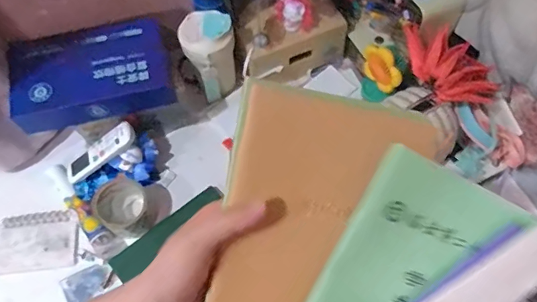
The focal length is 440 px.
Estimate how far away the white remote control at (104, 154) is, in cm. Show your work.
Edge pixels: (68, 178), (134, 129)
Physical size parallel to the image plane: about 13.8 cm
Size in pixels = sqrt((134 - 68)^2 + (178 - 129)^2) = 82 px
Distance from the camera = focal length * physical size / size in pixels = 440 * 13.8 / 82 = 74.0 cm
